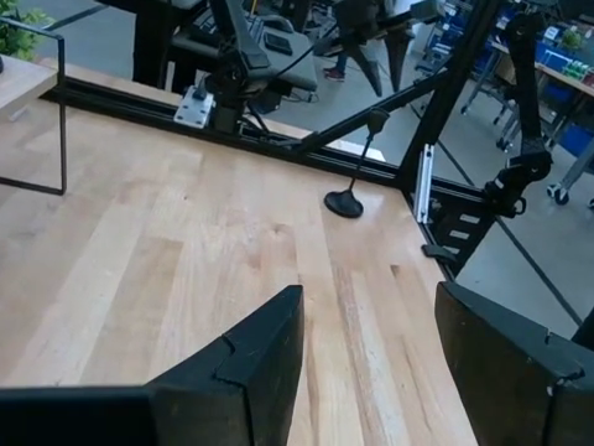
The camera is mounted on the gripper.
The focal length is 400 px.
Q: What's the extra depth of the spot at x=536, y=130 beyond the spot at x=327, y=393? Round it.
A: Approx. 0.36 meters
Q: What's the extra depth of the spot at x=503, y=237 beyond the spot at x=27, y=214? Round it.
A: Approx. 2.42 meters
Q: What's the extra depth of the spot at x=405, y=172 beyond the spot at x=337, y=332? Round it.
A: Approx. 0.35 meters
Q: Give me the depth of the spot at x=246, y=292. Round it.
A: Approx. 0.45 meters
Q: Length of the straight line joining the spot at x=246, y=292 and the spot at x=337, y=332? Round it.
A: Approx. 0.11 meters
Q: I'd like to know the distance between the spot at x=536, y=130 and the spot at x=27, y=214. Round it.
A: Approx. 0.82 meters
